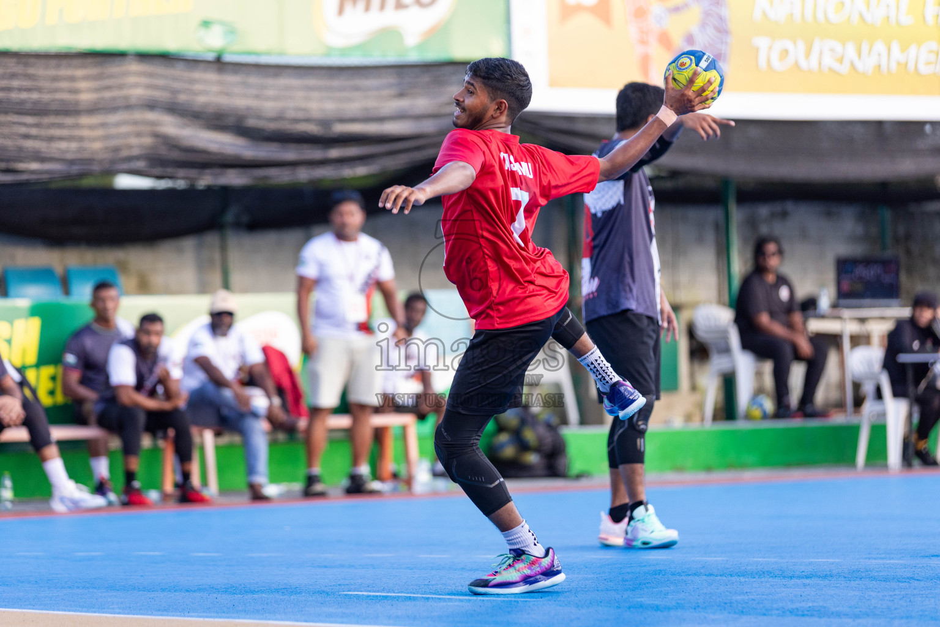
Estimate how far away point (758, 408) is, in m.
22.750
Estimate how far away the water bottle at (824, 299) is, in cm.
2373.4
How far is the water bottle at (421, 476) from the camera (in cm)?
1868.7
